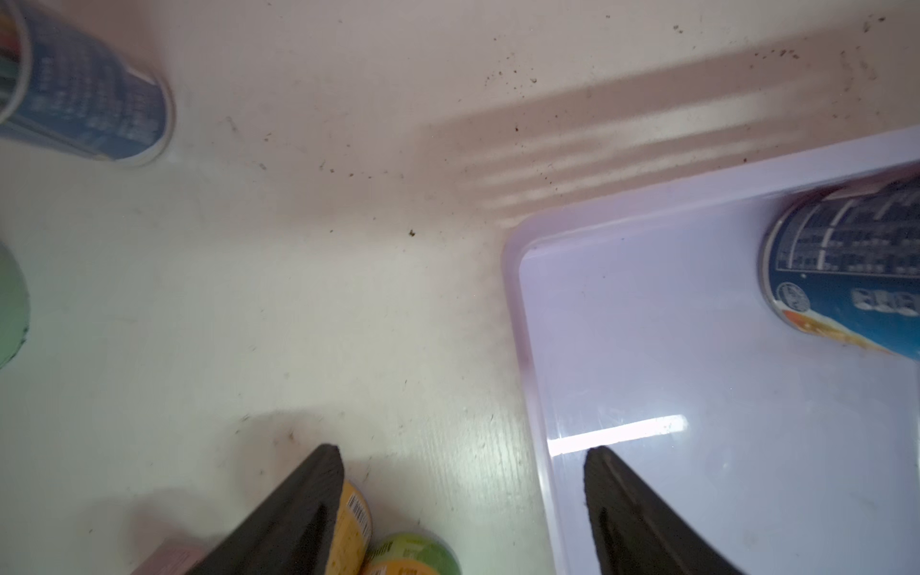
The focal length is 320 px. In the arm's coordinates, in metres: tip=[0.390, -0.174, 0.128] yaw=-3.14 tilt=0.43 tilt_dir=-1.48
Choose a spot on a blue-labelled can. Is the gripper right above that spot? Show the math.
Blue-labelled can: at (87, 102)
Going straight down, the gripper lands at: (467, 355)
Error right in the picture ~ -0.190 m
Error up in the picture ~ 0.132 m
Picture right, in the arm's axes = (cos(yaw), sin(yaw)) = (cos(-3.14), sin(-3.14)) = (-1.000, -0.002)
Picture up, in the arm's axes = (-sin(yaw), cos(yaw)) = (0.002, -1.000)
Move = error right * picture right + error up * picture up = -0.190 * (-1.000, -0.002) + 0.132 * (0.002, -1.000) = (0.190, -0.132) m
Goal = tip + move = (0.390, -0.174) + (0.190, -0.132) = (0.580, -0.306) m
Distance to move = sqrt(0.190**2 + (-0.132)**2) = 0.231 m
Lined up (within 0.02 m)? 0.231 >= 0.02, so no
